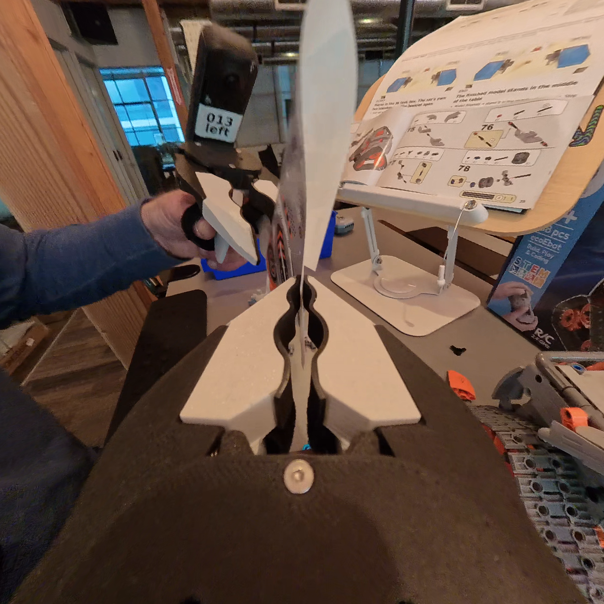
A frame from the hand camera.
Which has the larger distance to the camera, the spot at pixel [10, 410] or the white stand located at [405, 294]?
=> white stand located at [405, 294]
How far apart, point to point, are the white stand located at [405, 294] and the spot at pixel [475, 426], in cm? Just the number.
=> 40.4
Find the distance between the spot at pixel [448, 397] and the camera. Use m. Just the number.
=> 0.069
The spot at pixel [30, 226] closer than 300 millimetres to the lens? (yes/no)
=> No.
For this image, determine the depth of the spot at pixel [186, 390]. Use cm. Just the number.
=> 7.0
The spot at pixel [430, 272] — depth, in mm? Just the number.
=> 504
